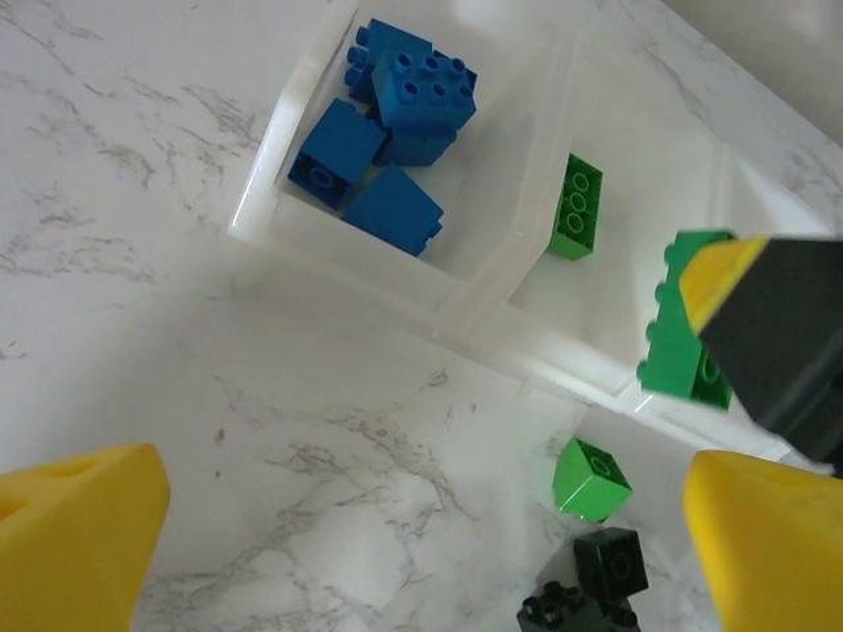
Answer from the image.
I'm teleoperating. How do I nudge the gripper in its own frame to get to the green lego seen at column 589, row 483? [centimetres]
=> 9.0 centimetres to the right / 14.7 centimetres down / 13.3 centimetres forward
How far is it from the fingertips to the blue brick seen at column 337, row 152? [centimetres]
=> Approx. 19.9 centimetres
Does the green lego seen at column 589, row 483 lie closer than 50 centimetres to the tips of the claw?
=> Yes
